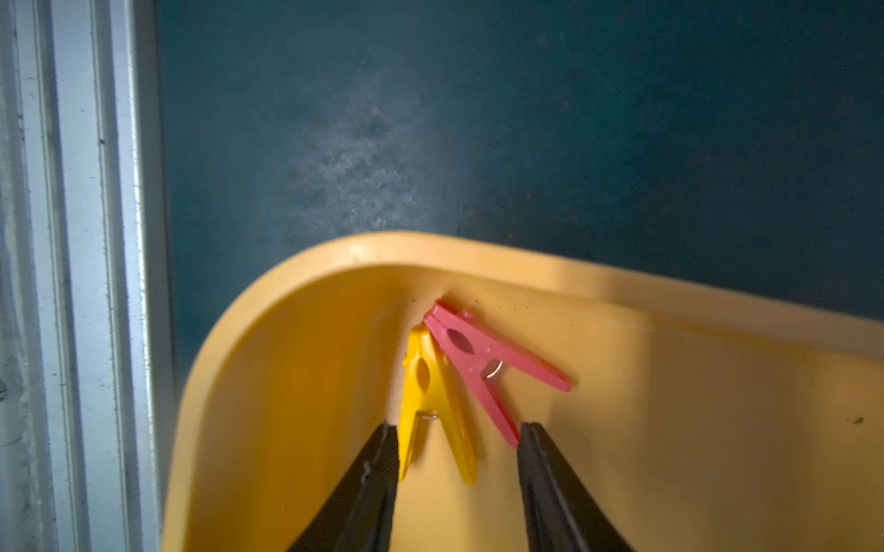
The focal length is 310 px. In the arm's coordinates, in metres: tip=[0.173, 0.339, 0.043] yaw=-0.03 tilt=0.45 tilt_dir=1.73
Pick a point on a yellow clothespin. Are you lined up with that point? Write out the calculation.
Yellow clothespin: at (431, 401)
Going straight down, the gripper lands at: (463, 403)
Offset right in the image ≈ -0.013 m
Offset up in the image ≈ 0.002 m
Image right, in the arm's axes = (cos(yaw), sin(yaw)) = (cos(-0.03), sin(-0.03)) = (1.000, -0.030)
Image up, in the arm's axes = (-sin(yaw), cos(yaw)) = (0.030, 1.000)
Move = offset right · image right + offset up · image up = -0.013 · (1.000, -0.030) + 0.002 · (0.030, 1.000) = (-0.013, 0.002) m
Target = tip + move = (0.173, 0.339) + (-0.013, 0.002) = (0.160, 0.341) m
Length of the move = √((-0.013)² + 0.002²) = 0.013 m
Lined up (within 0.02 m)? 0.013 < 0.02, so yes
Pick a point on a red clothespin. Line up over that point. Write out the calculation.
Red clothespin: at (483, 363)
Going straight down, the gripper lands at: (463, 403)
Offset right in the image ≈ 0.008 m
Offset up in the image ≈ 0.017 m
Image right, in the arm's axes = (cos(yaw), sin(yaw)) = (cos(-0.03), sin(-0.03)) = (1.000, -0.030)
Image up, in the arm's axes = (-sin(yaw), cos(yaw)) = (0.030, 1.000)
Move = offset right · image right + offset up · image up = 0.008 · (1.000, -0.030) + 0.017 · (0.030, 1.000) = (0.009, 0.017) m
Target = tip + move = (0.173, 0.339) + (0.009, 0.017) = (0.182, 0.356) m
Length of the move = √(0.009² + 0.017²) = 0.019 m
Already lined up (within 0.02 m)? 0.019 < 0.02, so yes
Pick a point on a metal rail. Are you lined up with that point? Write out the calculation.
Metal rail: at (85, 287)
Going straight down, the gripper lands at: (463, 403)
Offset right in the image ≈ -0.180 m
Offset up in the image ≈ 0.043 m
Image right, in the arm's axes = (cos(yaw), sin(yaw)) = (cos(-0.03), sin(-0.03)) = (1.000, -0.030)
Image up, in the arm's axes = (-sin(yaw), cos(yaw)) = (0.030, 1.000)
Move = offset right · image right + offset up · image up = -0.180 · (1.000, -0.030) + 0.043 · (0.030, 1.000) = (-0.179, 0.048) m
Target = tip + move = (0.173, 0.339) + (-0.179, 0.048) = (-0.006, 0.387) m
Length of the move = √((-0.179)² + 0.048²) = 0.185 m
Lined up (within 0.02 m)? 0.185 ≥ 0.02, so no
